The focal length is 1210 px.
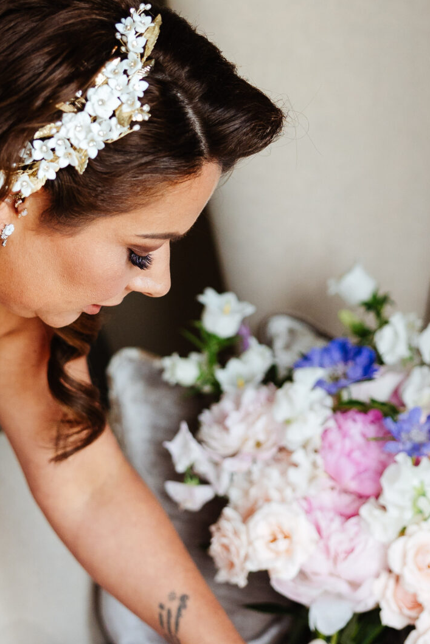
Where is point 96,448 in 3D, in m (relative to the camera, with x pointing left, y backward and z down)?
(0.14, -1.40, 0.14)

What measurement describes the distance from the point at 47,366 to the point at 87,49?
1.64ft

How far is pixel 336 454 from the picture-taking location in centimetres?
136

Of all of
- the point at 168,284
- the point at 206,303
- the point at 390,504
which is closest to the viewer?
the point at 168,284

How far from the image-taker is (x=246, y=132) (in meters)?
1.08

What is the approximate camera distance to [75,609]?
5.34ft

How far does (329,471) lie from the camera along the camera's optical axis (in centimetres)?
137

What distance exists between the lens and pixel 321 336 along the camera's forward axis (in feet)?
5.61

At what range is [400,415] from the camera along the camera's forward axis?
54.3 inches

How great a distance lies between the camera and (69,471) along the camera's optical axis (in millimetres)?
1400

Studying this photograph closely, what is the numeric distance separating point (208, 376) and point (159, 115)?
59cm

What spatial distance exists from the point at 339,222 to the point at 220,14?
0.35m

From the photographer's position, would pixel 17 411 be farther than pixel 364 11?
No

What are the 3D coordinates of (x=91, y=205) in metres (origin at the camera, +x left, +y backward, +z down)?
(0.10, -1.02, -0.10)

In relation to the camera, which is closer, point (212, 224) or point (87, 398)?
point (87, 398)

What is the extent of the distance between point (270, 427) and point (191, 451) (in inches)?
4.4

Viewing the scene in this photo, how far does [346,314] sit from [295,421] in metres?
0.24

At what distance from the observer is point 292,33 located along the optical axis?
5.75 ft

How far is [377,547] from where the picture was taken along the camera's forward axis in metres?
1.31

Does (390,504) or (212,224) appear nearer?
(390,504)

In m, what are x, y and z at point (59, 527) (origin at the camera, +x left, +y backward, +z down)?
(0.18, -1.42, 0.24)

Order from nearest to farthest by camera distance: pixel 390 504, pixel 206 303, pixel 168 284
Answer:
pixel 168 284
pixel 390 504
pixel 206 303

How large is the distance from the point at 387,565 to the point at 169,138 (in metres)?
0.55
